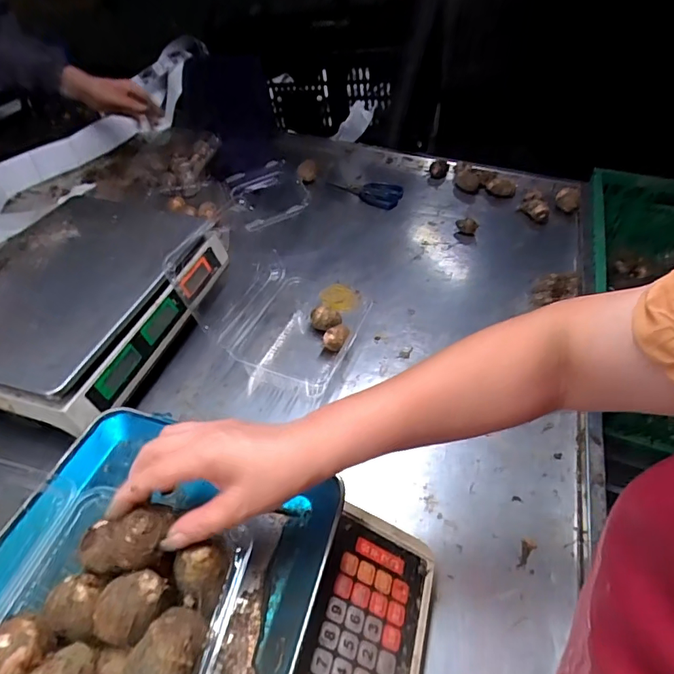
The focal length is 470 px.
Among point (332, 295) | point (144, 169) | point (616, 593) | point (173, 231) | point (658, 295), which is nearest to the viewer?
point (616, 593)

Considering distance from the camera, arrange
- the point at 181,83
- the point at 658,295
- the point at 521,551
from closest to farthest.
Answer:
the point at 658,295 → the point at 521,551 → the point at 181,83

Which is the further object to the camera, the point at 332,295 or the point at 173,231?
the point at 332,295

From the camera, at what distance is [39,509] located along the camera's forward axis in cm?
34.7

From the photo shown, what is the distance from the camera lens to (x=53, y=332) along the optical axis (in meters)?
0.52

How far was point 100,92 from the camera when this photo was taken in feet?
2.72

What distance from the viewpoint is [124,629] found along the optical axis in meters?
0.28

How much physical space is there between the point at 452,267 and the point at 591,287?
0.720 feet

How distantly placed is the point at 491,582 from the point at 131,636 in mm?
319

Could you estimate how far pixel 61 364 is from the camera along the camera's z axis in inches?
18.71

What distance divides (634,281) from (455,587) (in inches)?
33.72

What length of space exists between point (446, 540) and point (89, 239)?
1.835ft

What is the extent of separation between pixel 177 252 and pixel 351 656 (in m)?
0.41

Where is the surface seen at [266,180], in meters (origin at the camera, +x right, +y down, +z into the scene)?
(-0.125, -0.278, 0.838)

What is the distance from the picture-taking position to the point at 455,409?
34.6 cm

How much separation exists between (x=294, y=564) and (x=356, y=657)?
83mm

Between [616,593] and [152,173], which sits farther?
[152,173]

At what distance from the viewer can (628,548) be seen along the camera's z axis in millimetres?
241

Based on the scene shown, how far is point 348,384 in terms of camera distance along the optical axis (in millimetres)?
605

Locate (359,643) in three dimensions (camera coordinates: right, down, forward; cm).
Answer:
(1.7, 23.4, 36.1)

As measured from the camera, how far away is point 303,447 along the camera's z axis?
0.31 m

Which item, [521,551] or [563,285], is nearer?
[521,551]

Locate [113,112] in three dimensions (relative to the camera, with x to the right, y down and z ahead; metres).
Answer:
(-0.409, -0.410, 0.864)
